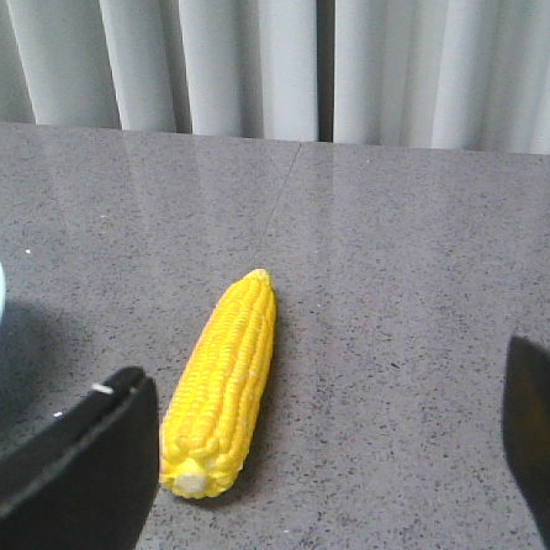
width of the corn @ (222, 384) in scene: 4.7 cm
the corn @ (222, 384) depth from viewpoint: 32.4 cm
